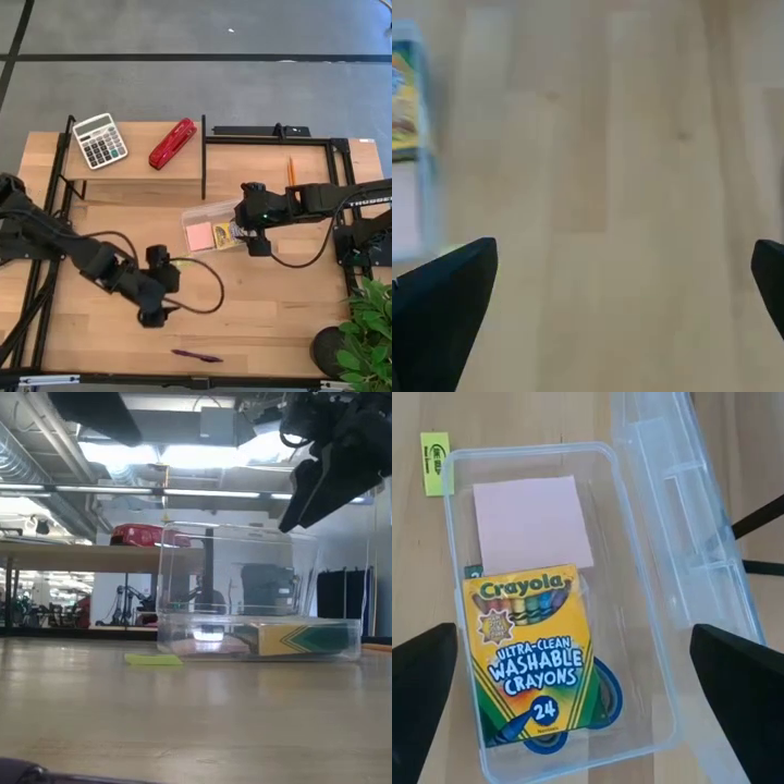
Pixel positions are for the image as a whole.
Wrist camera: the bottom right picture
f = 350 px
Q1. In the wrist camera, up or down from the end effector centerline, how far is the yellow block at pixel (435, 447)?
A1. Up 2.4 inches.

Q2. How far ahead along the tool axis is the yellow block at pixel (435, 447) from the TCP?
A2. ~7.6 inches.

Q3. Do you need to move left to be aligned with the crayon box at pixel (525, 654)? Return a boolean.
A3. True

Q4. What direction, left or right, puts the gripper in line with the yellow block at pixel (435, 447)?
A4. Left.

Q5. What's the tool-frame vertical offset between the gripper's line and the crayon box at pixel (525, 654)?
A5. Down 2.1 inches.

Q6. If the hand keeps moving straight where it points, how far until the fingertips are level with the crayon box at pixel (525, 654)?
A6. ~3.3 inches.

